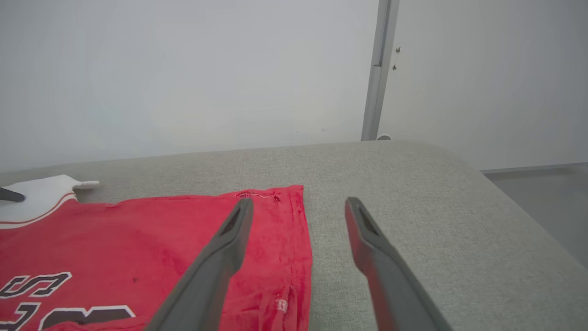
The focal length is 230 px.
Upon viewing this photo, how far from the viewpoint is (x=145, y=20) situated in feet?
1.38

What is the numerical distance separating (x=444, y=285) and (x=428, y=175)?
0.17m

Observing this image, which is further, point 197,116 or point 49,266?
point 197,116

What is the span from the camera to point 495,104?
1.909 ft

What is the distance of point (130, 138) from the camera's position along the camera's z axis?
1.791 ft

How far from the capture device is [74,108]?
495 millimetres

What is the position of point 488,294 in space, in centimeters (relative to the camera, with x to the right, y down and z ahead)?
(16.0, 10.7, 17.8)

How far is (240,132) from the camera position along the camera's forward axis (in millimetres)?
564

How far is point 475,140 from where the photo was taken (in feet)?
2.09

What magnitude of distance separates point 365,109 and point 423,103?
0.502ft

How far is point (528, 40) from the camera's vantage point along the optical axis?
1.643 ft

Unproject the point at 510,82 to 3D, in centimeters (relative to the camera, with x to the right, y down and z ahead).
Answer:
(55.4, -20.8, 55.4)

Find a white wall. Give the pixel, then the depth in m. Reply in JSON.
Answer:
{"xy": [183, 69], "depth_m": 0.475}

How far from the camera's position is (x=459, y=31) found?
48.8 cm

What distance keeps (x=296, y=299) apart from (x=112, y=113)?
1.898 ft

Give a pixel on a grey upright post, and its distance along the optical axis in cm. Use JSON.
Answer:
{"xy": [379, 69], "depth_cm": 51.6}

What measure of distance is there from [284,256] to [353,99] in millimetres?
437

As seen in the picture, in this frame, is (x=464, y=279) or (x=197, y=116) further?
(x=197, y=116)

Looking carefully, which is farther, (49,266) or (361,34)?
(361,34)
